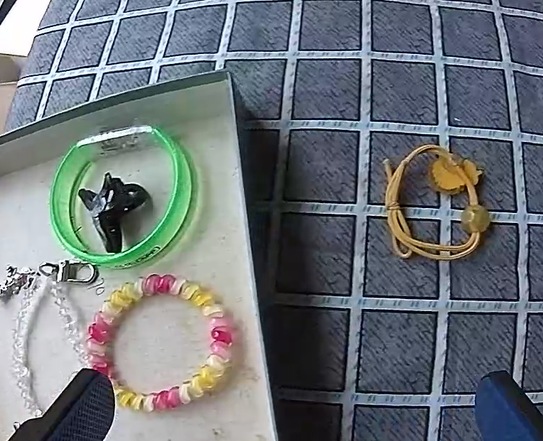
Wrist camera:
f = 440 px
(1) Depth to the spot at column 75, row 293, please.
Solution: About 208mm.
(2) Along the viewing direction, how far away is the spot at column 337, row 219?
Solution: 200mm from the camera.
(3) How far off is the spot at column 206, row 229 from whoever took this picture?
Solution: It's roughly 206mm from the lens.
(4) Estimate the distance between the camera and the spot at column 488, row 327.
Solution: Depth: 176mm.
